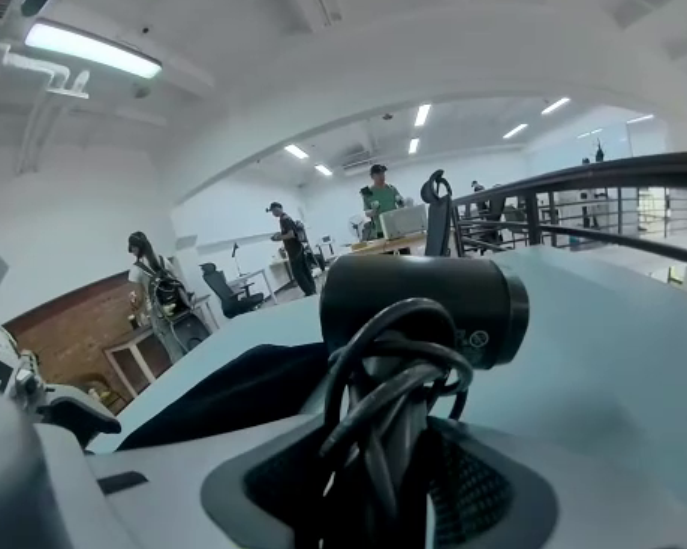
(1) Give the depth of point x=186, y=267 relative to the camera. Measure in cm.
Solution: ~294.2cm
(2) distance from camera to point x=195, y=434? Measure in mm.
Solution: ~225mm
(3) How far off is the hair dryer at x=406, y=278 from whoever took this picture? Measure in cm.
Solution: ~11.0cm
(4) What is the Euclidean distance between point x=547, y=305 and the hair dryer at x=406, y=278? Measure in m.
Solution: ~0.340m
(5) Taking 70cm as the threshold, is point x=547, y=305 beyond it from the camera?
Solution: no
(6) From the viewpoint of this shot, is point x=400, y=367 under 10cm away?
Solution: yes
